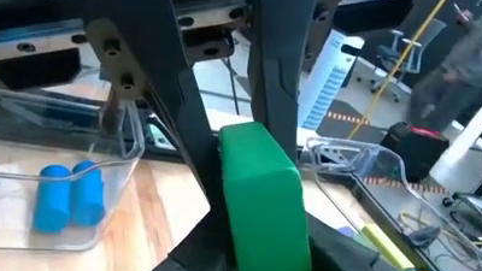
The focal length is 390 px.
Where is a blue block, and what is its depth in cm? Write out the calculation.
Pixel: (88, 208)
Endpoints: (71, 193), (103, 193)
Apparent span = 103 − 71 = 32 px
Physical span ≈ 2.8 cm
Depth = focal length × physical span ÷ apparent span = 390 × 2.8 ÷ 32 = 34.1 cm
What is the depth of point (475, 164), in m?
3.669
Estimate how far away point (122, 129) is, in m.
0.457
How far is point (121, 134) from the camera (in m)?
0.452
